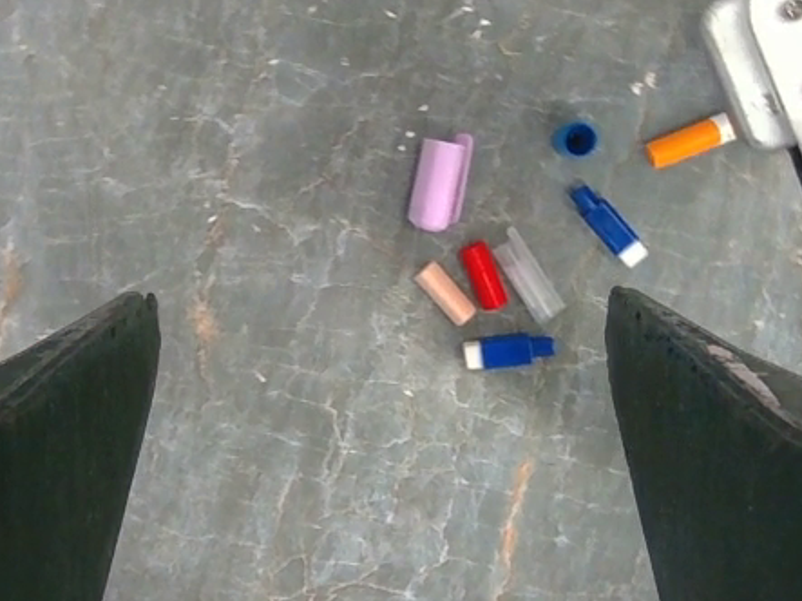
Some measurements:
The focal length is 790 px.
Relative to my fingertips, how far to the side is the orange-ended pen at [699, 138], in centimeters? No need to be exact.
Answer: Approximately 14cm to the right.
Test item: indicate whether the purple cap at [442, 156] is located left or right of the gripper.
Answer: The purple cap at [442, 156]? right.
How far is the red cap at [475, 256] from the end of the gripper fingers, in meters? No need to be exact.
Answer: Around 0.21m, I'd say.
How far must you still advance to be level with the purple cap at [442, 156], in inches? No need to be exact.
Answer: Estimated 6in.
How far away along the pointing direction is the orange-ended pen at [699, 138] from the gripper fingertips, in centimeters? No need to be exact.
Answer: 16cm forward.
